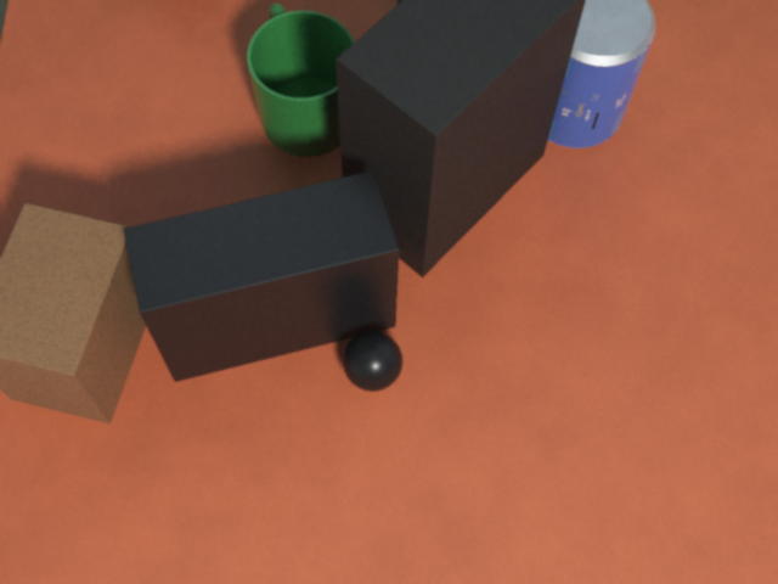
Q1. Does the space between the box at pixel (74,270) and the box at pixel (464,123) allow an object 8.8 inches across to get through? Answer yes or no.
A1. No.

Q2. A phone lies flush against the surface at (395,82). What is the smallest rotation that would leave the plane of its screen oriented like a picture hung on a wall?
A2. Around 90°.

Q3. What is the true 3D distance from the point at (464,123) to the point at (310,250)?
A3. Around 4.5 inches.

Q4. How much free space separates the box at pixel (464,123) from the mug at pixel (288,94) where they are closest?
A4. Around 1.5 inches.

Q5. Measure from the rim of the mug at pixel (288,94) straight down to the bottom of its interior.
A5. Around 2.9 inches.

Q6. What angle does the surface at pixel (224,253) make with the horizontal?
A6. Around 0°.

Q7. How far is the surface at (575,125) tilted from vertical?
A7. Around 0°.

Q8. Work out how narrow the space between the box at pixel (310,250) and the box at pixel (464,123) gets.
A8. Around 0.4 inches.

